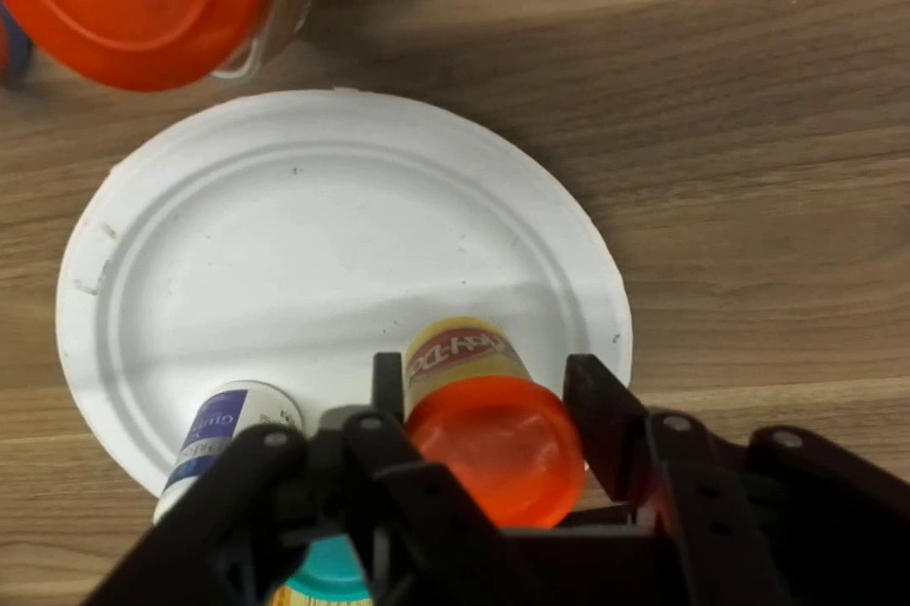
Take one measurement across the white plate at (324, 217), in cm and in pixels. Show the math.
Real span ≈ 19.2 cm
Edge pixels: (56, 330), (578, 205)
Apparent span = √((578 − 56)² + (330 − 205)²) = 537 px
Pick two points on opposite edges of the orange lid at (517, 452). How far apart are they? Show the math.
Real span ≈ 4.6 cm
Edge pixels: (447, 385), (572, 505)
Apparent span = √((572 − 447)² + (505 − 385)²) = 173 px
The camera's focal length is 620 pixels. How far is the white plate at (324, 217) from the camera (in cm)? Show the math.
Distance from the camera = focal length × real span ÷ apparent span = 620 × 19.2 ÷ 537 = 22.2 cm
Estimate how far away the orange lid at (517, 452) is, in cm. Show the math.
Distance from the camera = focal length × real span ÷ apparent span = 620 × 4.6 ÷ 173 = 16.5 cm
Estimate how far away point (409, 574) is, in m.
0.088
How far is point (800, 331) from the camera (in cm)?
24.2
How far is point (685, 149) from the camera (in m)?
0.208
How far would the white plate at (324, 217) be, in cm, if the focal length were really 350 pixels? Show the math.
Distance from the camera = focal length × real span ÷ apparent span = 350 × 19.2 ÷ 537 = 12.5 cm
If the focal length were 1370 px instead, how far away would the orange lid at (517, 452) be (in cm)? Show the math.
Distance from the camera = focal length × real span ÷ apparent span = 1370 × 4.6 ÷ 173 = 36.4 cm
